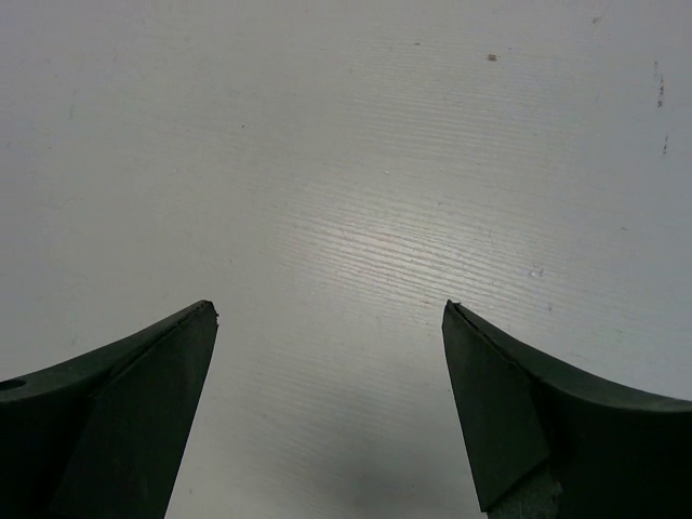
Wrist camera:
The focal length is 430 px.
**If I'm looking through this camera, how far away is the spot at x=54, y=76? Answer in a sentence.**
The depth of the spot at x=54, y=76 is 14.5in.

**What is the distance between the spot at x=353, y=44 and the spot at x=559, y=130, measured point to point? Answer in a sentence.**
The distance of the spot at x=353, y=44 from the spot at x=559, y=130 is about 6.4in.

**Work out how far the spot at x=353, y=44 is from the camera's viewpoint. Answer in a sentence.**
The scene depth at the spot at x=353, y=44 is 12.7in.

